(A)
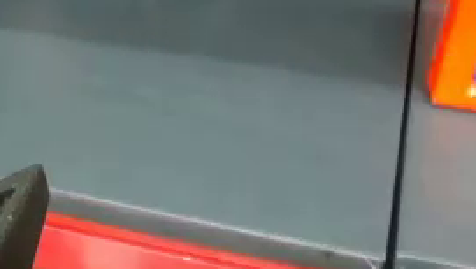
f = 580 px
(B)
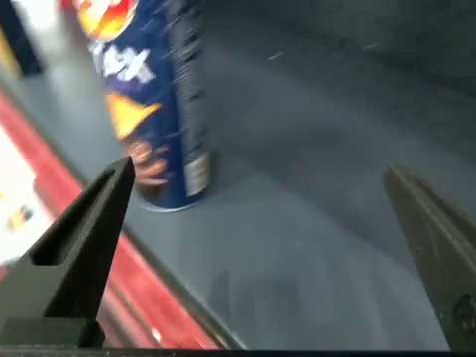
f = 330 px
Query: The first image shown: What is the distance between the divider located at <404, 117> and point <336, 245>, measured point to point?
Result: 8.9 centimeters.
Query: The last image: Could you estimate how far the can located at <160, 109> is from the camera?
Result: 18.9 centimeters.
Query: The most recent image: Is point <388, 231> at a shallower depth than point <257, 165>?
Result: Yes.
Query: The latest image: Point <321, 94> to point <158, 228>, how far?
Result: 25.2 centimeters.
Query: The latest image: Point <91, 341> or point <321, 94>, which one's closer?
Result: Point <91, 341>.
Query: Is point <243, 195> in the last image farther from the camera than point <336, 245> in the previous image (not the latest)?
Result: Yes.
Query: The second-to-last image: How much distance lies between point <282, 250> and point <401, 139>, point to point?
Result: 8.1 centimeters.
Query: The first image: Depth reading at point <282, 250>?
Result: 17.9 centimeters.
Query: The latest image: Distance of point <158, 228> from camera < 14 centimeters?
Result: No.
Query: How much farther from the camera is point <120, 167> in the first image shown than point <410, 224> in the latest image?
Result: 10.9 centimeters.
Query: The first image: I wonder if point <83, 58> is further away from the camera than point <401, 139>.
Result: Yes.
